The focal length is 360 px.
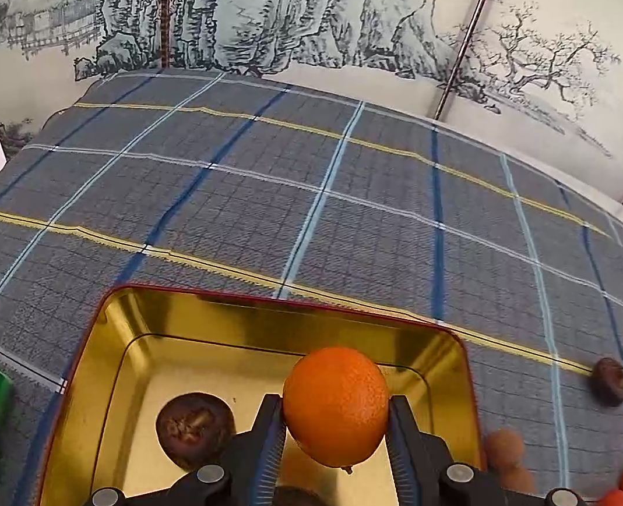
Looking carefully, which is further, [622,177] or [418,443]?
[622,177]

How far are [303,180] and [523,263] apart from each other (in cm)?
21.1

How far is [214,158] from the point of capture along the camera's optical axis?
0.318m

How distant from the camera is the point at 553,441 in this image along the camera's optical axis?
0.170 meters

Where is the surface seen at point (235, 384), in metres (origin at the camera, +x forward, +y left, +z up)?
(0.177, 0.041, -0.068)

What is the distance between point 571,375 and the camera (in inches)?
8.19

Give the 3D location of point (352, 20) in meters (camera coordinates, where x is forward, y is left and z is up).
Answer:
(0.487, -0.057, 0.379)

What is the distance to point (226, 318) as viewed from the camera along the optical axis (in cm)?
16.9

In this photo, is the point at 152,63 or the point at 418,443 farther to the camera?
the point at 152,63

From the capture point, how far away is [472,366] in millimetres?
203

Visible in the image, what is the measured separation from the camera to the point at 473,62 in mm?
511

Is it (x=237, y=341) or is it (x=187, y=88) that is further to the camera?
(x=187, y=88)

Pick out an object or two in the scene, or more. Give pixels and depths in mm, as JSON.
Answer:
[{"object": "gold-lined tin", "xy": [245, 314], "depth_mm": 166}, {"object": "checked tablecloth", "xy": [338, 198], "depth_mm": 299}]

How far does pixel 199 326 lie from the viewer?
0.576 ft

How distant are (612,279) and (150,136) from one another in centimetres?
53.4

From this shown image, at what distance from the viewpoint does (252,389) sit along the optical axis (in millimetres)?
176

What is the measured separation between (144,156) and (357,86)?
40.0 centimetres

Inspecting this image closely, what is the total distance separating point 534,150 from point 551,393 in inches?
22.02
